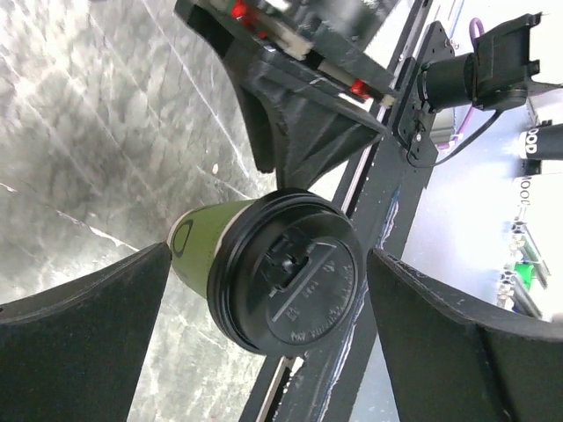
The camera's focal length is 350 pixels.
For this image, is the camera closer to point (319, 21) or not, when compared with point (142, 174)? Yes.
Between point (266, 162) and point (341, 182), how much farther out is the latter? About 5.6 inches.
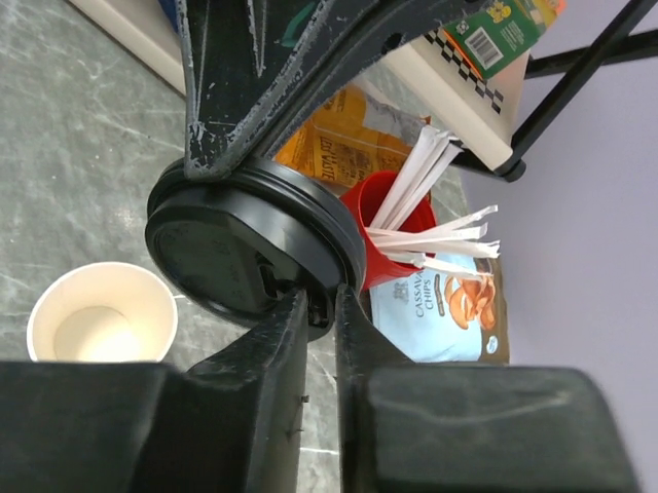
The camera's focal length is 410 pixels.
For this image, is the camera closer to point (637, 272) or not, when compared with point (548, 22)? No.
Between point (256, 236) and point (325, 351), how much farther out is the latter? About 14.1 inches.
